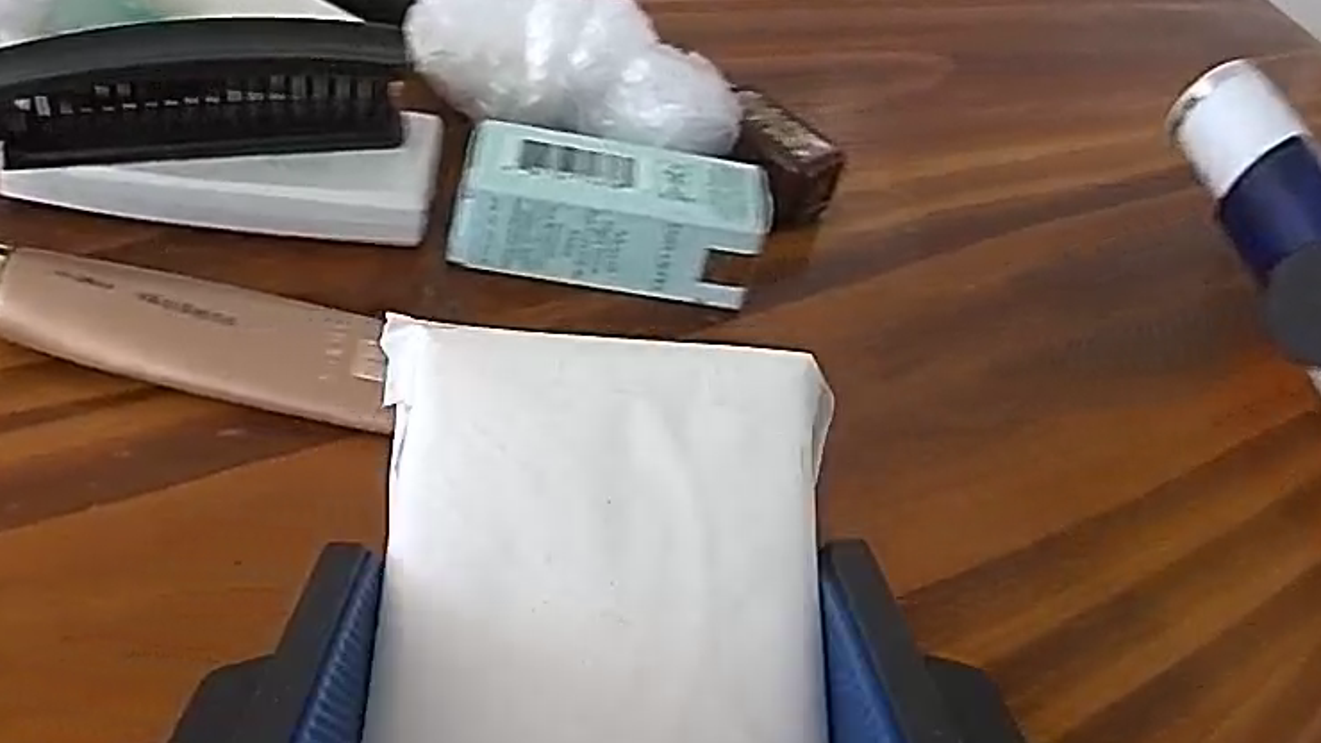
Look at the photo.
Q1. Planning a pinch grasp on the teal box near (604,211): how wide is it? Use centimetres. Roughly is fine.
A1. My estimate is 3 cm.

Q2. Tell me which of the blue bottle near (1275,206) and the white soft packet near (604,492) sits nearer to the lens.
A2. The white soft packet is in front.

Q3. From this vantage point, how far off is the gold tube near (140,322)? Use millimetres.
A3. Close to 206 mm.

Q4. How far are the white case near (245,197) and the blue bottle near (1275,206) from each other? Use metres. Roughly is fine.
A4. My estimate is 0.21 m.

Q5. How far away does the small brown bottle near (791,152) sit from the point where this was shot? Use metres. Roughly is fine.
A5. 0.27 m.

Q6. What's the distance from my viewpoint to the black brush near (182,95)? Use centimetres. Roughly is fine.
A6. 23 cm.

